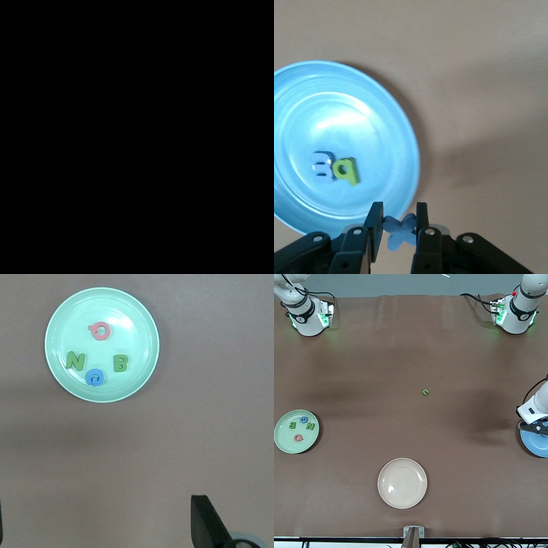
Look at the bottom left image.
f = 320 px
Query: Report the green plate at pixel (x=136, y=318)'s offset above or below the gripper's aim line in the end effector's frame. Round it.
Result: 0.13 meters up.
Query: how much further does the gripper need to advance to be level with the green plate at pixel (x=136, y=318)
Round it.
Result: Still 0.42 meters.
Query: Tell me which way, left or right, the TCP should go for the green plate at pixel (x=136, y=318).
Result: Going by the photo, right.
